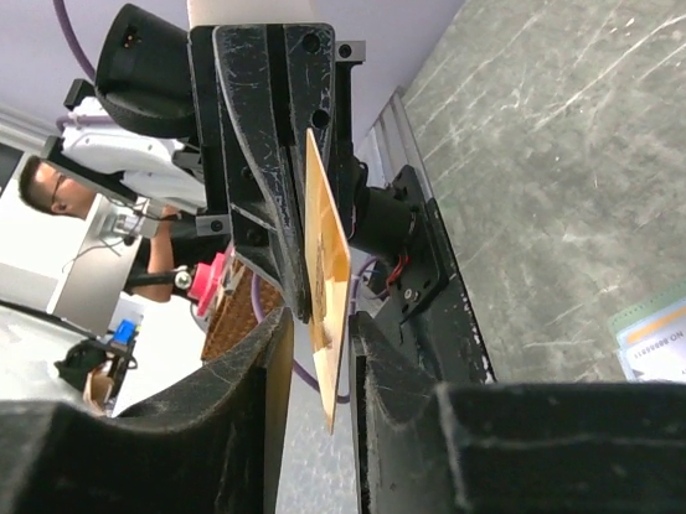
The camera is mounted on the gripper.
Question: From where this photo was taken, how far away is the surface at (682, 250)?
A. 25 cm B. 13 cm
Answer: A.

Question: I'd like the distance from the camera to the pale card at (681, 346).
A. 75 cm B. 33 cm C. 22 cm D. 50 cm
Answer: C.

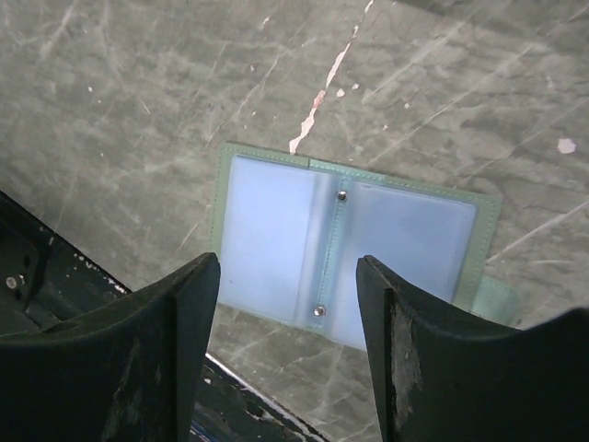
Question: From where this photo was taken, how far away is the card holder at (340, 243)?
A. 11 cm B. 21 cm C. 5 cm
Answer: B.

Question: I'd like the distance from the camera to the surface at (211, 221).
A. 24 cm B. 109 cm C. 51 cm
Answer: A.

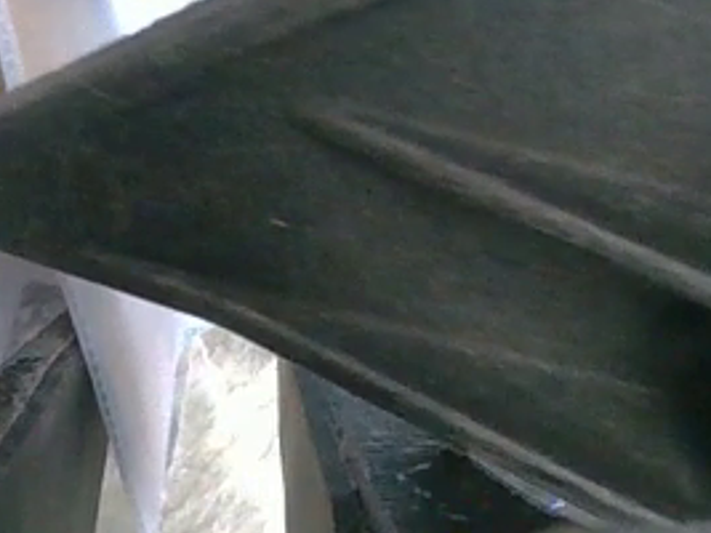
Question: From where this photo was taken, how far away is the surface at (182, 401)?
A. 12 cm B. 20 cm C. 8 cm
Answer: B.

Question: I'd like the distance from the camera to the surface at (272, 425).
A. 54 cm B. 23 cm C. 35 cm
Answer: B.

